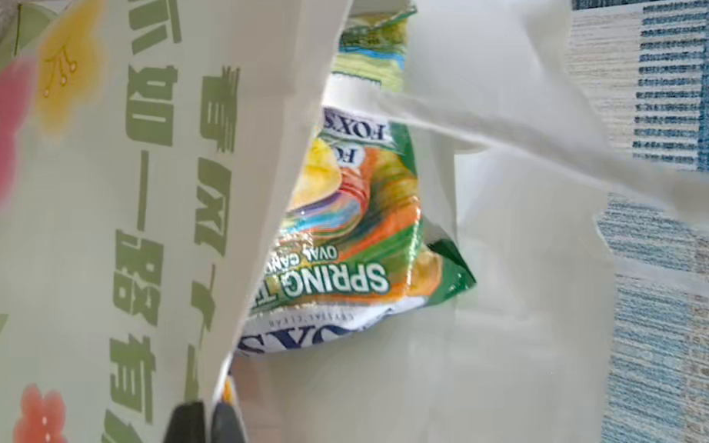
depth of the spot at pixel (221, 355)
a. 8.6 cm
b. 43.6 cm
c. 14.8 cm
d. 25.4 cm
a
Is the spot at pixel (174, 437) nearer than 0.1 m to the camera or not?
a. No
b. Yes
b
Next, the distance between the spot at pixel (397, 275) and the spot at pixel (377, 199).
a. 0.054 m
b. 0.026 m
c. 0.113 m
b
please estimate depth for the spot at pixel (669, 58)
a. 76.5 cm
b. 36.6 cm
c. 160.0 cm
a
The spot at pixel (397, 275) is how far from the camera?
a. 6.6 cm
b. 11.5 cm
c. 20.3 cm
c
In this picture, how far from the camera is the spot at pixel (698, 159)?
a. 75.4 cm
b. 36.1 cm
a
